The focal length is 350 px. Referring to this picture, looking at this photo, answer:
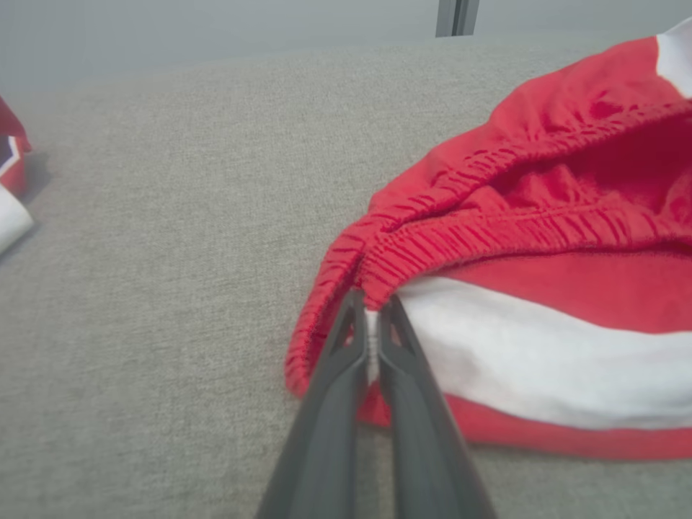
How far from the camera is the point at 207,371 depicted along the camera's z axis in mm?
113

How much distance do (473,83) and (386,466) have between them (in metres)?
0.232

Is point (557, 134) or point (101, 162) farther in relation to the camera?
point (101, 162)

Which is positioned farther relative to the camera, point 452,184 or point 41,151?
point 41,151

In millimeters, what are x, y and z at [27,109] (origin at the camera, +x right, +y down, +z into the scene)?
(-211, -100, 245)

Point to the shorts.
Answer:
[601,287]

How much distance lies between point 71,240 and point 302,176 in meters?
0.099

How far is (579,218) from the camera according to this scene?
0.370 ft

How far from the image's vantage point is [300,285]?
130 mm

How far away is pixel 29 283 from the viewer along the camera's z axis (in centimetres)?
13.9

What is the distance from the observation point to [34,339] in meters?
0.124

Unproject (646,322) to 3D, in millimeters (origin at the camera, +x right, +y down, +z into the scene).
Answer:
(92, 19, 97)

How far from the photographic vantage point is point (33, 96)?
10.28 inches

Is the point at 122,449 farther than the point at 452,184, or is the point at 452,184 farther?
the point at 452,184

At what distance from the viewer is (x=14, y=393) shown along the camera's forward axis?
11.3cm

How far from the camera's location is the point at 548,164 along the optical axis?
125 mm

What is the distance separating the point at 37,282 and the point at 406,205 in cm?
14.2

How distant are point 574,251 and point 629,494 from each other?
0.245ft
